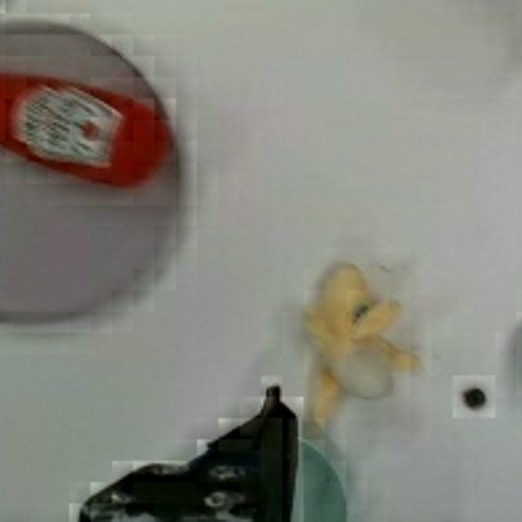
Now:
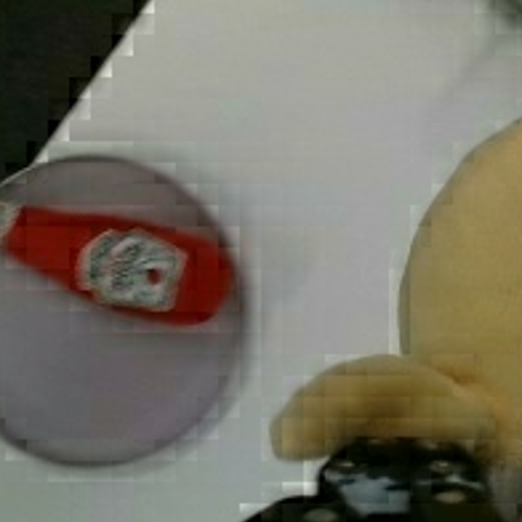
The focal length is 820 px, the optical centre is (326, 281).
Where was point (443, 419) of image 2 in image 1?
moved
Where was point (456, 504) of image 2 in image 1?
on the gripper
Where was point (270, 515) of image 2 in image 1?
on the gripper
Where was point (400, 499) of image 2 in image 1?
on the gripper
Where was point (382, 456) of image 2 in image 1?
on the gripper
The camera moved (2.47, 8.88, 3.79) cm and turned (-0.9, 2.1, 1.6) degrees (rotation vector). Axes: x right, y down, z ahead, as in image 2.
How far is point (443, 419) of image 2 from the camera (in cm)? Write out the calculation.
Same point in image 1: it moved, so can't triangulate
Depth ≈ 14.4 cm
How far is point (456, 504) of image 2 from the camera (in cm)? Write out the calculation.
Same point in image 1: it moves with the camera, so can't triangulate
Depth ≈ 11.2 cm
